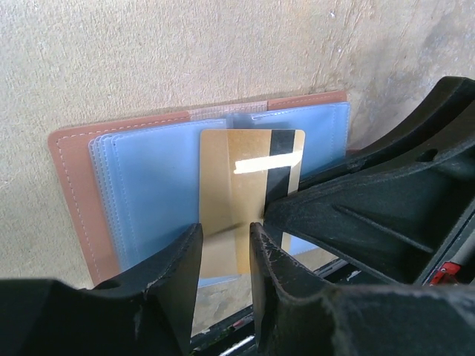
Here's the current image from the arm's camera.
Along the approach vector, what's the offset from the TCP to the gold credit card? Reply in plain English.
=> 0.9 in from the fingertips.
I need to line up with the gold credit card. How far sideways? Reply in plain English.
=> Best guess: 0.5 in to the right.
